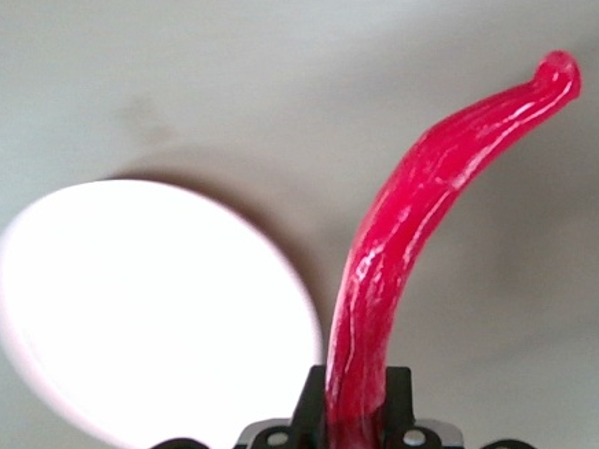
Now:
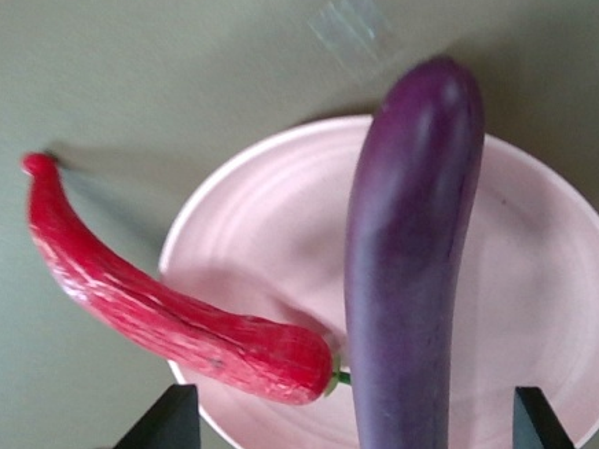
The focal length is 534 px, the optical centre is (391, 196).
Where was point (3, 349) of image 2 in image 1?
out of view
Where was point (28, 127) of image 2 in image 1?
out of view
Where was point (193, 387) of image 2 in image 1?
on the gripper
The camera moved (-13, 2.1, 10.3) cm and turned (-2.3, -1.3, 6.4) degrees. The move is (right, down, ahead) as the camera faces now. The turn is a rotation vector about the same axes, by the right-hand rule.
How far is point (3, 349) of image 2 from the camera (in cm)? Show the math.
Same point in image 1: out of view, so can't triangulate
Depth ~ 28.6 cm
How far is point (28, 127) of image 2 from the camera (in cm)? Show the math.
Same point in image 1: out of view, so can't triangulate
Depth ~ 22.7 cm
